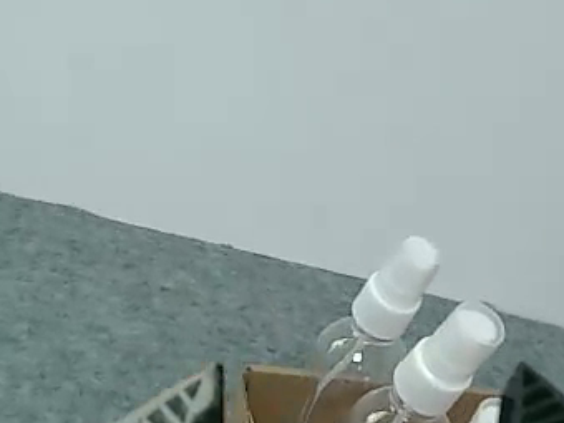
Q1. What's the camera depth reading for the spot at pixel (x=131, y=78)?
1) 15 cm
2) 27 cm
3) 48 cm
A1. 3

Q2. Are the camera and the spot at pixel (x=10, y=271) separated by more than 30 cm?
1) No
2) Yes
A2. 2

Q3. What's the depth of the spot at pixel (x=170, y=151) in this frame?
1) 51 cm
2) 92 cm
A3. 1

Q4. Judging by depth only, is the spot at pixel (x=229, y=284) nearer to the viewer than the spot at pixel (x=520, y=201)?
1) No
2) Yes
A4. 2

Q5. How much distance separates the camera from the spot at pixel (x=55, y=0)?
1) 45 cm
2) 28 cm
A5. 1

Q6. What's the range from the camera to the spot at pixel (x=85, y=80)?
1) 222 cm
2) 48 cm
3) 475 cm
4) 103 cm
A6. 2

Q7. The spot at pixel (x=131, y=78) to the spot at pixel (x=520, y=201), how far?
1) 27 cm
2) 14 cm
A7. 1

